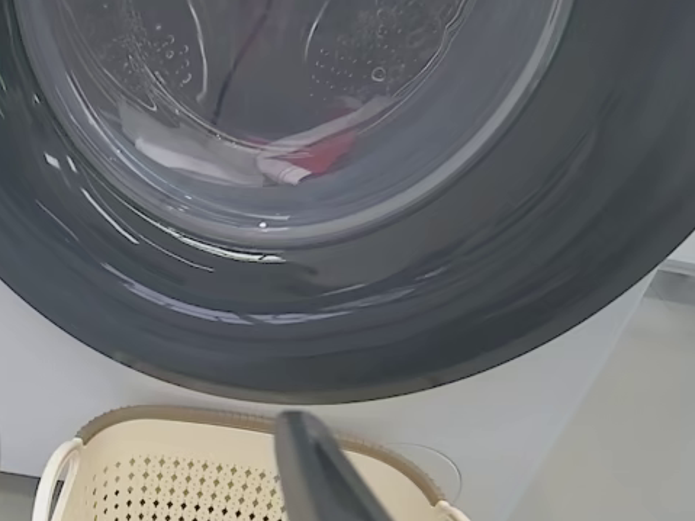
Question: Please determine how far apart the surface at x=553, y=77 and the surface at x=431, y=166 are. (Unit: millimeters) Digits only.
Answer: 84

Question: Figure out whether the surface at x=184, y=282 or the surface at x=161, y=402 is nearer the camera.
Answer: surface at x=184, y=282

Question: Range to the surface at x=646, y=115, in millimeters? Digits only.
Answer: 437

Question: What's the depth to the surface at x=431, y=166, in millimeters? Digits only.
Answer: 497

Question: I need to know if the surface at x=553, y=77 is closer than 300 mm to the camera. Return a boolean.
Answer: False

Question: What's the z-distance of the surface at x=240, y=357 from the camera, in millimeters? Digits only.
Answer: 463

